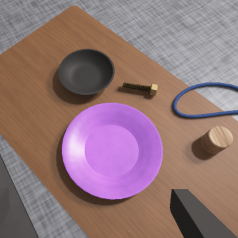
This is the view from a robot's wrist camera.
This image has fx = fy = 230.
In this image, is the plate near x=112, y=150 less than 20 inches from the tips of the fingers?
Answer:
yes
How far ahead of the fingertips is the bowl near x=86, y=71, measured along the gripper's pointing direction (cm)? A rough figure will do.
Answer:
Still 34 centimeters.
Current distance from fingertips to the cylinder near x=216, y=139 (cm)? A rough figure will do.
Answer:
Looks like 29 centimeters.
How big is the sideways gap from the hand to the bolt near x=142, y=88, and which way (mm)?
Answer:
Just about 89 millimeters right.
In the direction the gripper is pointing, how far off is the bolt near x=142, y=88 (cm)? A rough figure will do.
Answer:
Something like 31 centimeters.
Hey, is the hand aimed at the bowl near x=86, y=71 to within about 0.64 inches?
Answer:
no
